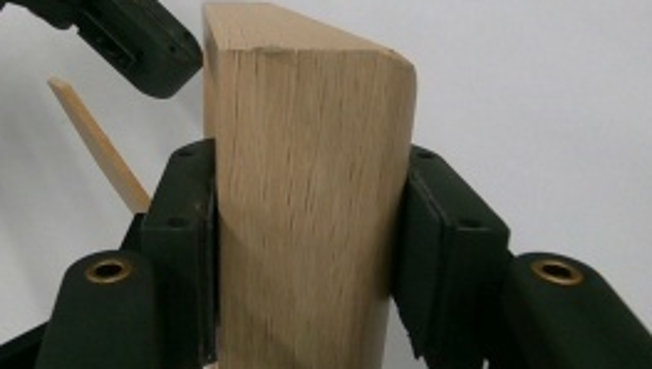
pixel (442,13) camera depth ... 32 cm
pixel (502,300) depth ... 8 cm
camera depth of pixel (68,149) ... 27 cm
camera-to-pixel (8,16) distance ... 32 cm
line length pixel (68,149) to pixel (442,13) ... 23 cm
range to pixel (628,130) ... 28 cm
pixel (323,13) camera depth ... 32 cm
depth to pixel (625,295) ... 23 cm
